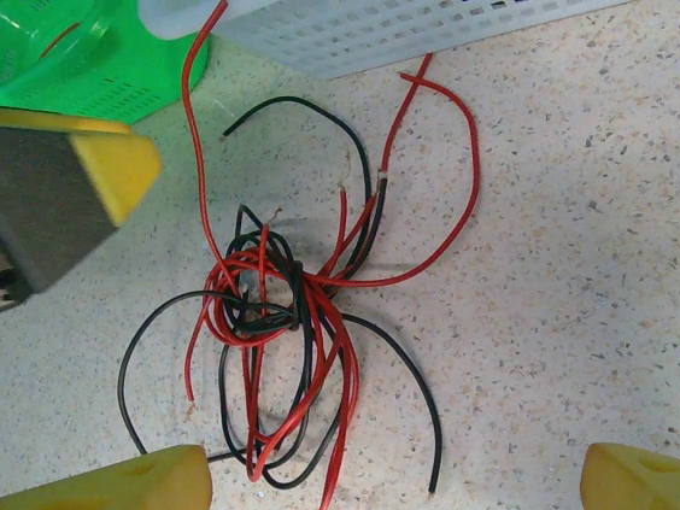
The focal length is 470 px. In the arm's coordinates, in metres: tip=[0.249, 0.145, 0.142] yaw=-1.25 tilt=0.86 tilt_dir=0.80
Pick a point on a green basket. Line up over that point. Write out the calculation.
Green basket: at (107, 72)
Going straight down, the gripper lands at: (534, 446)
Offset right in the picture ≈ -0.251 m
Offset up in the picture ≈ 0.244 m
Picture right, in the arm's axes = (cos(yaw), sin(yaw)) = (cos(-1.25), sin(-1.25)) = (0.315, -0.949)
Picture up, in the arm's axes = (-sin(yaw), cos(yaw)) = (0.949, 0.315)
Move = offset right × picture right + offset up × picture up = -0.251 × (0.315, -0.949) + 0.244 × (0.949, 0.315) = (0.152, 0.315) m
New position = tip + move = (0.249, 0.145) + (0.152, 0.315) = (0.401, 0.460) m
Length of the move = √(0.152² + 0.315²) = 0.350 m
Already lined up (within 0.02 m)? 0.350 ≥ 0.02, so no
